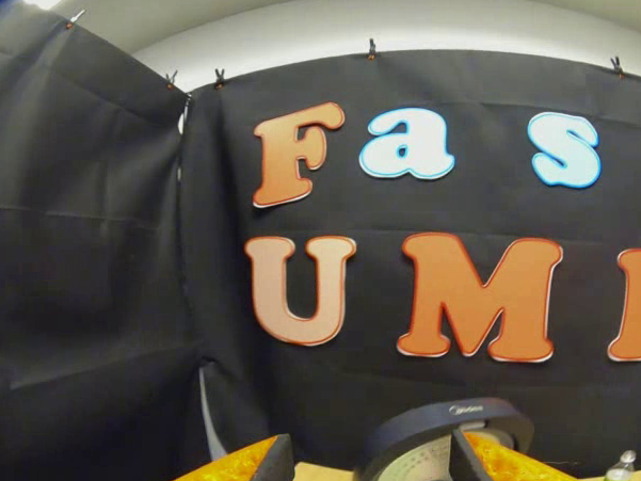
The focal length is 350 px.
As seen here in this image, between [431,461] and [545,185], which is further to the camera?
[545,185]

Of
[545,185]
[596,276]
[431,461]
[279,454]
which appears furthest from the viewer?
[545,185]

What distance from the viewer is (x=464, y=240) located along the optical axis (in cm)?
70.6

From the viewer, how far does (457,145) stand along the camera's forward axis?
0.753 meters

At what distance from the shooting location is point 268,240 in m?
0.918

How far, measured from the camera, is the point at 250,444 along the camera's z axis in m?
0.935

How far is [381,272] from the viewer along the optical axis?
0.771 m

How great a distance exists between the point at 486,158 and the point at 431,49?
0.449 m

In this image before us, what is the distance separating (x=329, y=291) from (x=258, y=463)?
719 mm

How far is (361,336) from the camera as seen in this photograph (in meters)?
0.775

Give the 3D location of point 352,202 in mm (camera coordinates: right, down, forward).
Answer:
(76, -108, 830)

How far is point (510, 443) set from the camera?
28.7cm

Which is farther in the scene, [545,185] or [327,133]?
[327,133]

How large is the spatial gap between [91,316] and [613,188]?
1285 millimetres

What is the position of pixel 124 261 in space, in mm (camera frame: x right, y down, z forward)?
(-524, 42, 802)

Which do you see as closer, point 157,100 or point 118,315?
point 118,315

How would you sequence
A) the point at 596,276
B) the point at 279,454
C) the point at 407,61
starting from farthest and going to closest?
the point at 407,61 → the point at 596,276 → the point at 279,454

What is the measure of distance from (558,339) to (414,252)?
404 millimetres

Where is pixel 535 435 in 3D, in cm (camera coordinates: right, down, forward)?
(50.2, 50.7, 55.6)

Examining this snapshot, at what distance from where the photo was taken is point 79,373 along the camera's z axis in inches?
22.66

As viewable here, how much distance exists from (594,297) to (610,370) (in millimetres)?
210

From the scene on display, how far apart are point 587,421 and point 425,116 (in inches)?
37.72

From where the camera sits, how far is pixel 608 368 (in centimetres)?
51.9
